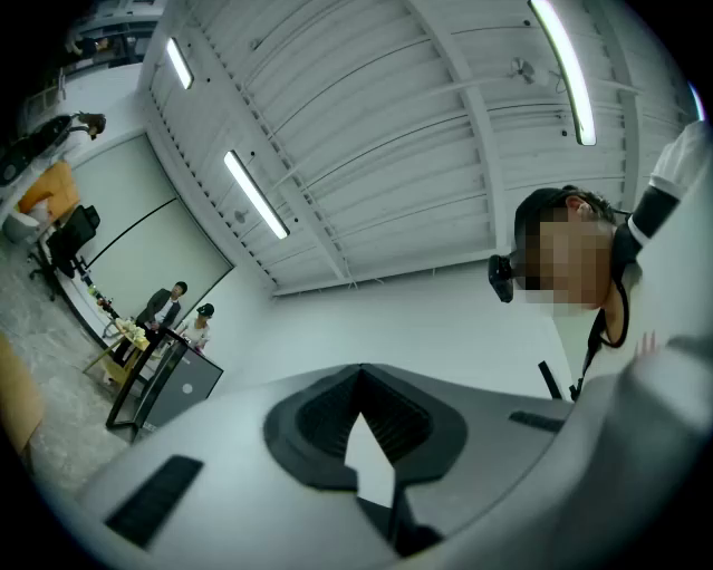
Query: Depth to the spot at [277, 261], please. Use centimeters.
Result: Maybe 248.3 cm.
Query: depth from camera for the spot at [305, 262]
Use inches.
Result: Roughly 90.7 in.
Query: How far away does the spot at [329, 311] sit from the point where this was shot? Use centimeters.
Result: Around 194.0 cm.
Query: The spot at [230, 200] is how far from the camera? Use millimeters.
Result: Somewhere near 1844 mm.
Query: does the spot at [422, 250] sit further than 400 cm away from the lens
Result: No.
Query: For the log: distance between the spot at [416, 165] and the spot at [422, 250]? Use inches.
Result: Just about 32.1 in.
